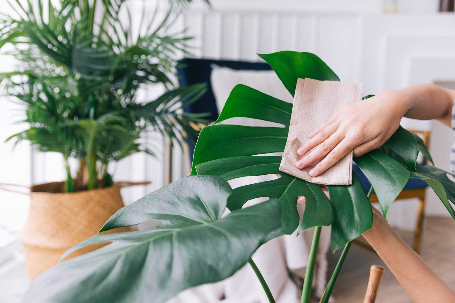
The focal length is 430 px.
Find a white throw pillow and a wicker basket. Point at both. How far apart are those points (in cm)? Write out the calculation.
White throw pillow: pixel (248, 79), depth ≈ 167.6 cm
Wicker basket: pixel (64, 222), depth ≈ 124.0 cm
Difference across the image ≈ 73.3 cm
Depth difference = 167.6 - 124.0 = 43.6 cm
Distance = sqrt(difference across the image^2 + depth difference^2) = sqrt(73.3^2 + 43.6^2) = 85.3 cm
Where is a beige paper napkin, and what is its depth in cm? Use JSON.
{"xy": [313, 116], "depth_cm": 66.4}
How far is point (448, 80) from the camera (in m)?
2.250
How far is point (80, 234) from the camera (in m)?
1.246
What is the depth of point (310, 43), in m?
2.347
